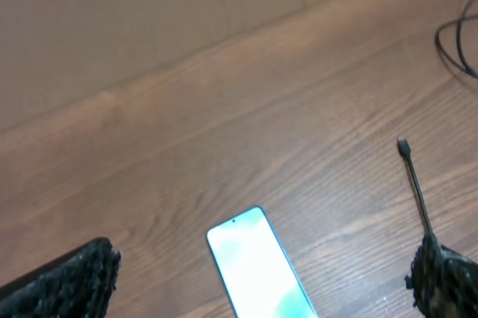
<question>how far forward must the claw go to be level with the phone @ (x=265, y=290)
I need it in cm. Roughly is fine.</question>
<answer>16</answer>
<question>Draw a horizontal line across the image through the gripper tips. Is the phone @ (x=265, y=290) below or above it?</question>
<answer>below</answer>
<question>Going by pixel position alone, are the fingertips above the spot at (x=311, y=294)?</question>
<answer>yes</answer>
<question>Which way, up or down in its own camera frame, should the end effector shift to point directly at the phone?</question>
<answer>down</answer>
